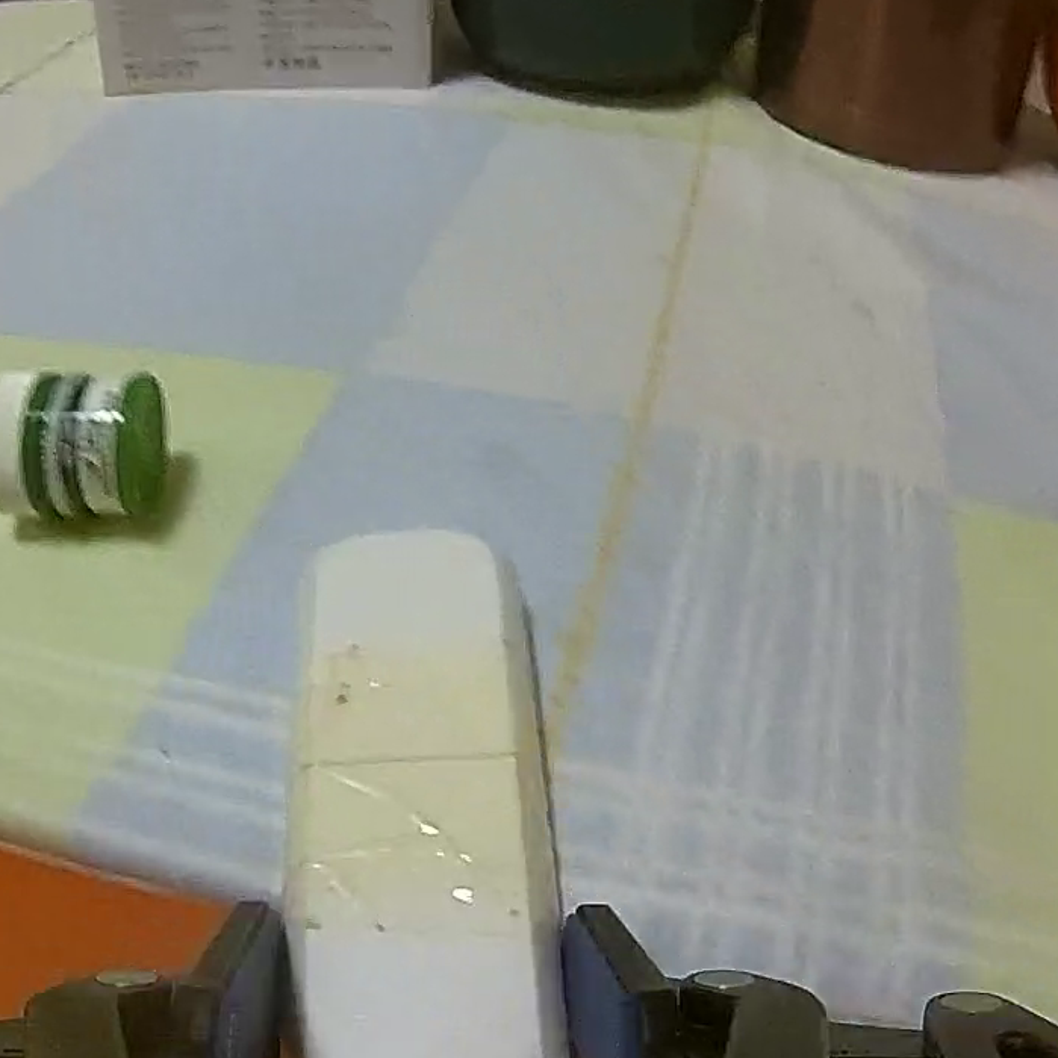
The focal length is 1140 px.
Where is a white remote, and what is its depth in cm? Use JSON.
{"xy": [421, 825], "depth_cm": 14.9}
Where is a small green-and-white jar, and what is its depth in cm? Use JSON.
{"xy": [76, 450], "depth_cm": 21.6}
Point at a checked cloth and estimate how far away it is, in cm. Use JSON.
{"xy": [277, 250], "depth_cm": 31.3}
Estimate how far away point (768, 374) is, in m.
0.272
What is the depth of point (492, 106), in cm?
38.7
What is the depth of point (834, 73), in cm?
35.9
